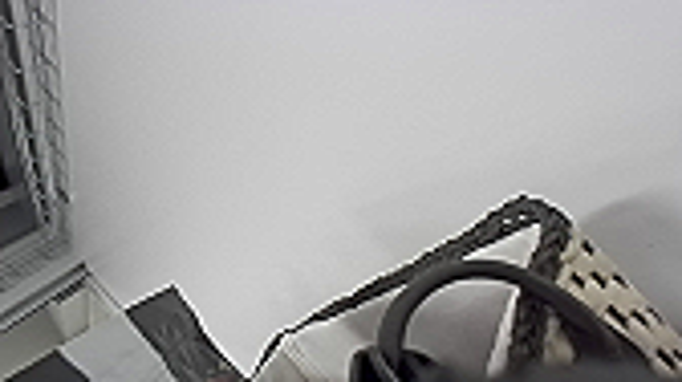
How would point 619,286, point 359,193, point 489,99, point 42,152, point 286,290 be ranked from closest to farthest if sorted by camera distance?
point 619,286 < point 489,99 < point 359,193 < point 286,290 < point 42,152

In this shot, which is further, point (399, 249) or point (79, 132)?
point (79, 132)

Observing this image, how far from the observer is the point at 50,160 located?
865 millimetres

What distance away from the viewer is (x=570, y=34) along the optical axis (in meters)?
0.209

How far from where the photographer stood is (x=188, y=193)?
1.868 ft

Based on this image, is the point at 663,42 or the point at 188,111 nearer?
the point at 663,42

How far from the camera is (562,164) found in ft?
0.804

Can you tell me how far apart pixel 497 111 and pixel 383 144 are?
99mm

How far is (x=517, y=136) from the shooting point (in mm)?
253

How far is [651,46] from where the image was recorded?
191 millimetres

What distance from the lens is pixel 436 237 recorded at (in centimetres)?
33.5

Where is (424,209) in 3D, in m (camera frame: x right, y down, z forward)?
(0.086, 0.014, 0.328)

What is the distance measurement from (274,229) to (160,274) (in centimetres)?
50.1

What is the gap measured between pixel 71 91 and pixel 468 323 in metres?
0.747

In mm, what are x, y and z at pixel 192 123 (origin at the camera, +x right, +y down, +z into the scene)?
(-186, -94, 474)

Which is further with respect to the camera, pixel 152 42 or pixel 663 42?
pixel 152 42

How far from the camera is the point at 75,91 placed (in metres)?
0.634

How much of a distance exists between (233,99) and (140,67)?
0.181 metres

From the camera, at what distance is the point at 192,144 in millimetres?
498

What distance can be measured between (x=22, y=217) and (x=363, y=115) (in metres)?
1.404

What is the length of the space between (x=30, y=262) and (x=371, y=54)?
4.682 ft

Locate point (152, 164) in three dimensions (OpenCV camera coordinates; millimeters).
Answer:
(-301, -50, 594)

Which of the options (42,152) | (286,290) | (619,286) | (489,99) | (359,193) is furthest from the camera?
(42,152)
